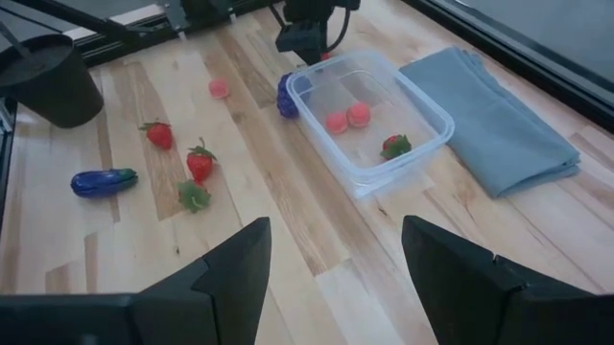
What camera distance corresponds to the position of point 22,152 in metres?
0.464

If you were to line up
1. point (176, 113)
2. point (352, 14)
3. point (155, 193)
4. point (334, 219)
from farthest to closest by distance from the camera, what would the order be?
1. point (352, 14)
2. point (176, 113)
3. point (155, 193)
4. point (334, 219)

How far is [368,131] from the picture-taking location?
0.421 metres

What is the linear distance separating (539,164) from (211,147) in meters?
0.403

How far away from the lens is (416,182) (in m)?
0.367

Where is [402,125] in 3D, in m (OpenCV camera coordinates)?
(0.126, -0.067, 0.422)

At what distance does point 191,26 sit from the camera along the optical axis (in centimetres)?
60.0

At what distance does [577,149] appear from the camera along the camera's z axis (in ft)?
1.220

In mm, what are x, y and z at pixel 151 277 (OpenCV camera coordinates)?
(-169, 110, 331)

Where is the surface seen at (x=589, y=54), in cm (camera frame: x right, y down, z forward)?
(175.0, -75.2, 193.0)

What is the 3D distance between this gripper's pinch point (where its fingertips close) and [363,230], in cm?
23.9

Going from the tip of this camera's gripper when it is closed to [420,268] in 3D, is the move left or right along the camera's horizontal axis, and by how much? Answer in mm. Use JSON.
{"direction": "right", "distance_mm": 22}

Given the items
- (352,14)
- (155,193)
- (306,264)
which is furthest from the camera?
(352,14)

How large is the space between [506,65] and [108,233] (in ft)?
1.950

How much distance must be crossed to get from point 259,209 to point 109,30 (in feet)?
1.531

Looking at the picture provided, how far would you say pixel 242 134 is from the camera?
442 millimetres

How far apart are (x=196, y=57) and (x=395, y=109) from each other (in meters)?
0.374

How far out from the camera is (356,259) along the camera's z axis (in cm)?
32.1

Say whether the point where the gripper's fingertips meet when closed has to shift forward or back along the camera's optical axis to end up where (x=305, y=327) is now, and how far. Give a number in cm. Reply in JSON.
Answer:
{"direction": "forward", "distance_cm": 17.9}

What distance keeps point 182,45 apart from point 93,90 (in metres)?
0.187

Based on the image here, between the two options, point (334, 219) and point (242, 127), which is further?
point (242, 127)

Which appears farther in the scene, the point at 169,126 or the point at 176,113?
the point at 176,113

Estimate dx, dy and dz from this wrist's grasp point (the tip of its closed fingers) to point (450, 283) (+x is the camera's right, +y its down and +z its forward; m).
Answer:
(0.024, 0.008, -0.033)

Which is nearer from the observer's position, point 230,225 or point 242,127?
point 230,225

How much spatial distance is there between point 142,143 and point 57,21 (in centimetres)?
46.6

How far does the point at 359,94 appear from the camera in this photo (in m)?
0.467

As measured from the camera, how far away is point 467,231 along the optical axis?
0.327 meters
